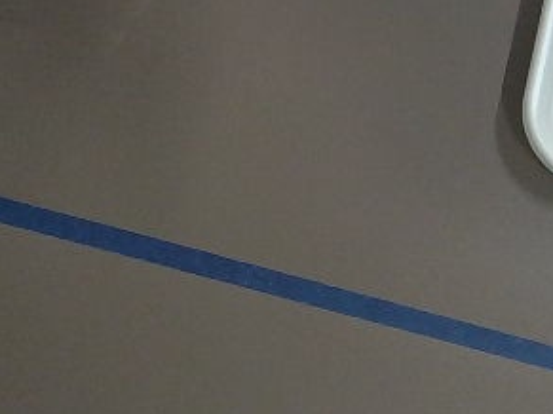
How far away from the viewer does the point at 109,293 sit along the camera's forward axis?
1.153 ft

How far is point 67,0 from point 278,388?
0.590ft

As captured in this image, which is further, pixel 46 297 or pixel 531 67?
pixel 531 67

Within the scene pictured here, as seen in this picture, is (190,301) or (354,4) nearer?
(190,301)

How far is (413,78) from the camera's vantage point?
1.249 ft

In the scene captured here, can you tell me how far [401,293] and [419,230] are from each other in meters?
0.028

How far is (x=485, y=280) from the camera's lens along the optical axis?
1.202 ft

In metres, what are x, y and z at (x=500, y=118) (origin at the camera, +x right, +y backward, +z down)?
(0.098, -0.381, -0.039)

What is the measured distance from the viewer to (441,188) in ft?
1.221

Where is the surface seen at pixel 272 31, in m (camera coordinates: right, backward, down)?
(-0.001, -0.378, -0.075)

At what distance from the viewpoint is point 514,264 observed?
0.369 metres

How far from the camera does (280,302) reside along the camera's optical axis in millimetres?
357

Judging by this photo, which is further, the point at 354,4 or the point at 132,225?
the point at 354,4

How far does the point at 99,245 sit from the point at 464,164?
0.508 ft

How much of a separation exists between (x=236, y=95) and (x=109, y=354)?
0.116 metres

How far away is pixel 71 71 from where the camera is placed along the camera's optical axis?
367 mm

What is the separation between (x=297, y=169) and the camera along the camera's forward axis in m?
0.368

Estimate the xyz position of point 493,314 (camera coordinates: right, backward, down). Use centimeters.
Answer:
(9.1, -36.4, 4.5)

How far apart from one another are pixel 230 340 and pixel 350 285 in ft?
0.174

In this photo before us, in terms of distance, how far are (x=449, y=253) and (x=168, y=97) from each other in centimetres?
13.3

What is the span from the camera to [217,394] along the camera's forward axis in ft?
1.141
